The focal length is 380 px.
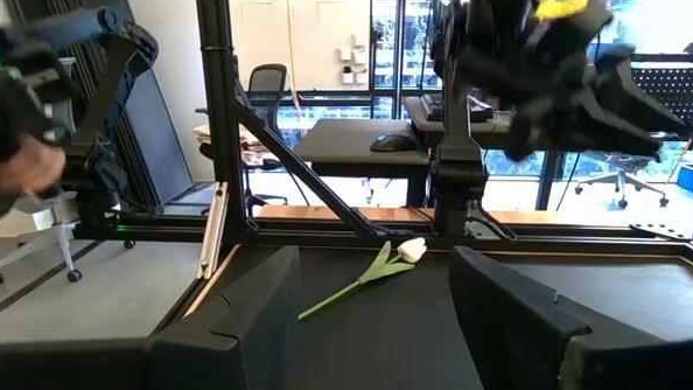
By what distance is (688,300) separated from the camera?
0.484 metres

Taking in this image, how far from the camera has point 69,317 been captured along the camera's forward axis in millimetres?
1846

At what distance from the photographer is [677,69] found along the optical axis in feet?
6.174

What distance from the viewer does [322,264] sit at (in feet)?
1.881

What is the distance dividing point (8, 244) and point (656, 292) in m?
3.534

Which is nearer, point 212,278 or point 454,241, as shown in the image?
point 212,278

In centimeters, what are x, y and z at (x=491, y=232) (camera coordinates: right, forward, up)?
(24.5, 63.6, -6.4)

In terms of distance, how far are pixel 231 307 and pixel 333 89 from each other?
316.0cm

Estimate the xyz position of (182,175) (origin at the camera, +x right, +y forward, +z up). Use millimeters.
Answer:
(-1408, 3251, 165)

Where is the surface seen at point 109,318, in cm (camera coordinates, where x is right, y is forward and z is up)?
(-116.5, 184.2, -60.4)

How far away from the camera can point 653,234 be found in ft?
2.095

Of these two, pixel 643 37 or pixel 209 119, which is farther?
pixel 643 37

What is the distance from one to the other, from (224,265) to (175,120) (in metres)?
2.959

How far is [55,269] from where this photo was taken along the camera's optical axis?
229.8 cm

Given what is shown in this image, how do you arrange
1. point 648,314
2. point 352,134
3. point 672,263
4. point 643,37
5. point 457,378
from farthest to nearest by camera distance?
point 643,37 > point 352,134 > point 672,263 > point 648,314 > point 457,378

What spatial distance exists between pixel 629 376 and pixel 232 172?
23.64 inches

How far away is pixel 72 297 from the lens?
201.1cm

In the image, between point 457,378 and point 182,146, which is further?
point 182,146

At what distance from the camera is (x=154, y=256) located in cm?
246.4

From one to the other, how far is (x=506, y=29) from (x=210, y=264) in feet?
1.557

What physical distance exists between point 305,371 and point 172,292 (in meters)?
1.946

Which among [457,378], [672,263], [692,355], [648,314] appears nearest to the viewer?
[692,355]

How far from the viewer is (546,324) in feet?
0.210
